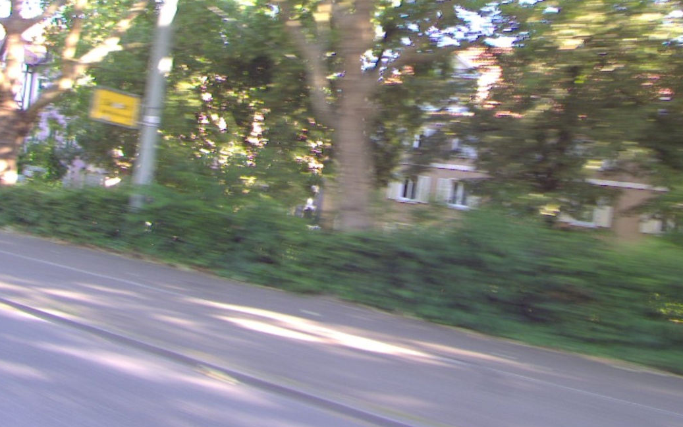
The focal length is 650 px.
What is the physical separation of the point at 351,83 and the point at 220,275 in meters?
4.09

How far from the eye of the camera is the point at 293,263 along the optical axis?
36.0ft

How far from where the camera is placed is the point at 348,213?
36.2 ft

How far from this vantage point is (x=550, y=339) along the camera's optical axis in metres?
8.58

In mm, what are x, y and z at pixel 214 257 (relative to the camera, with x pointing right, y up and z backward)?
(-2333, -786, -12169)

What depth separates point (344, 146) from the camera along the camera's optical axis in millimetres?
11106

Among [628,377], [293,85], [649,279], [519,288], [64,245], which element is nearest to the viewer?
[628,377]

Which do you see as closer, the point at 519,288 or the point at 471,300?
the point at 519,288

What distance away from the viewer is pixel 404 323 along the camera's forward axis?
366 inches

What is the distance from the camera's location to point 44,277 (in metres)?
10.0

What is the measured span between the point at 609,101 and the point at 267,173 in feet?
32.0

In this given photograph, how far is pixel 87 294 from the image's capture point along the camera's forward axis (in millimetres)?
8975

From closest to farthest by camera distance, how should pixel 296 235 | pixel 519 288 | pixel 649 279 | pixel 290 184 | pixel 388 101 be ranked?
pixel 649 279 → pixel 519 288 → pixel 296 235 → pixel 290 184 → pixel 388 101

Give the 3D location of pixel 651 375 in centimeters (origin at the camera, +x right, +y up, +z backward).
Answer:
(372, -187, -758)

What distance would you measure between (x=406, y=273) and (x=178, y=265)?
16.7 feet

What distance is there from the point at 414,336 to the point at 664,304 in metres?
3.14

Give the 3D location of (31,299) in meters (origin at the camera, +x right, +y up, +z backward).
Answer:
(-3.81, -1.02, -8.25)

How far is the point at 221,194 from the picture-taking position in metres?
13.2

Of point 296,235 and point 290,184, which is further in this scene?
point 290,184

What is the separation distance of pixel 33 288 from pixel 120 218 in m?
5.38

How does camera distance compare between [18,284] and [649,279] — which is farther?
[18,284]

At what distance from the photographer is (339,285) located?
10576 mm

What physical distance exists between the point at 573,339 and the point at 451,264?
6.52ft
